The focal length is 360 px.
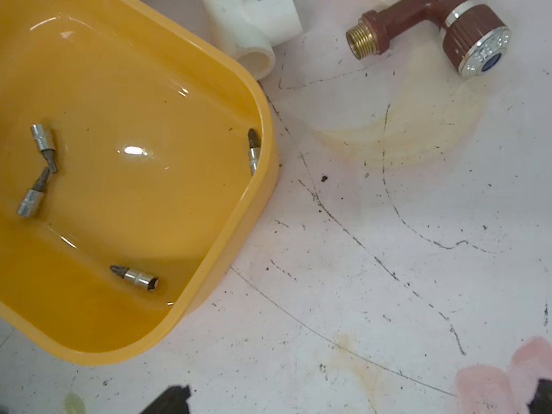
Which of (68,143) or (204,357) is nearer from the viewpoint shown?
(204,357)

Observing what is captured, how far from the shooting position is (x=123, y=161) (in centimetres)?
28.5

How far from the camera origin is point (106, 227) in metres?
0.281

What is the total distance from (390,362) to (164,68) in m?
0.249

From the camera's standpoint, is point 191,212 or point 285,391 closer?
point 285,391

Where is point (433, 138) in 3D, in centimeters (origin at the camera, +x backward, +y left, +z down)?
(-23.5, -11.0, -4.5)

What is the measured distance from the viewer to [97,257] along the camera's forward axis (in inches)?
11.00

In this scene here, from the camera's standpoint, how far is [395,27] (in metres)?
0.232

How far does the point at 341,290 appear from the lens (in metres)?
0.239

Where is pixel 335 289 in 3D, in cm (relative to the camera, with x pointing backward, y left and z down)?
(-24.0, -4.1, 5.1)

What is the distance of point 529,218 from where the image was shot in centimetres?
21.2

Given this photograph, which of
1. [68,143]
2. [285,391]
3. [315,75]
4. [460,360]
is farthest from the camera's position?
[68,143]

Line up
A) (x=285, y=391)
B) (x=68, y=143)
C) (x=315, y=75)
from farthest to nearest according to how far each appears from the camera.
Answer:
(x=68, y=143) > (x=315, y=75) > (x=285, y=391)

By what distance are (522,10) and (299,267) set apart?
0.774 ft

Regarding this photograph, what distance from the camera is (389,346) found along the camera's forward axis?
226 mm

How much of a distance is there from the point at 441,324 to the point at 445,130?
0.123 meters

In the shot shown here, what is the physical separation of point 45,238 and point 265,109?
7.23 inches

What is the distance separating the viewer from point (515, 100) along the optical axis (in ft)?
0.732

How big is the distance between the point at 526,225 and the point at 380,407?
0.478 ft

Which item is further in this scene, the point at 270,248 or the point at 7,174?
the point at 7,174

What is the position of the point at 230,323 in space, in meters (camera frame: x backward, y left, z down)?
(-0.254, 0.027, 0.071)

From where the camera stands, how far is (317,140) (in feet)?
0.837

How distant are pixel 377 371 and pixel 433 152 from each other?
0.141m
